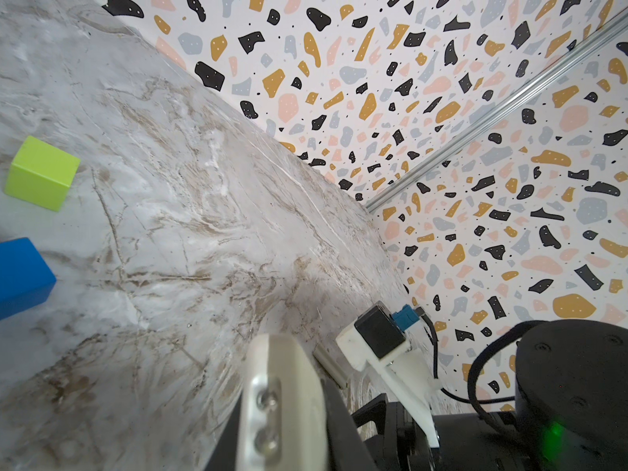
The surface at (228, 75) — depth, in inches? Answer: 20.3 in
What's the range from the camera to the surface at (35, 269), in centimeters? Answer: 13.0 cm
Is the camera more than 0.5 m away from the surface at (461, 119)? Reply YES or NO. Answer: YES
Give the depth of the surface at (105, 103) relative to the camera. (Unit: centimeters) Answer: 26.7 cm
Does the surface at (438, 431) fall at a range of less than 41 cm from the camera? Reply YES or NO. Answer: YES
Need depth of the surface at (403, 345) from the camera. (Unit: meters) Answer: 0.197 m
